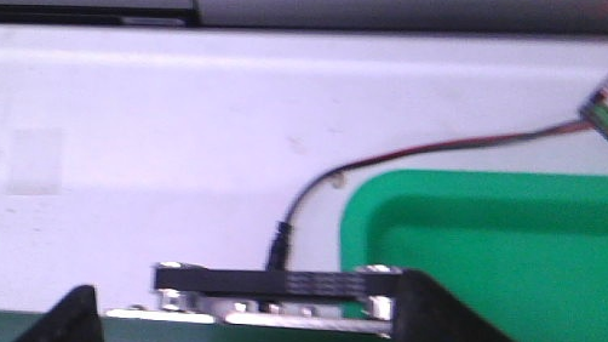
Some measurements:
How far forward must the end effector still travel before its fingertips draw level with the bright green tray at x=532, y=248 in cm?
Roughly 17 centimeters.
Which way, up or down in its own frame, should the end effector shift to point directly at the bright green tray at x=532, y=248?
You'd move down.
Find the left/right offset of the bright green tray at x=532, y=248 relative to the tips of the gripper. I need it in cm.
14 centimeters to the right, approximately.
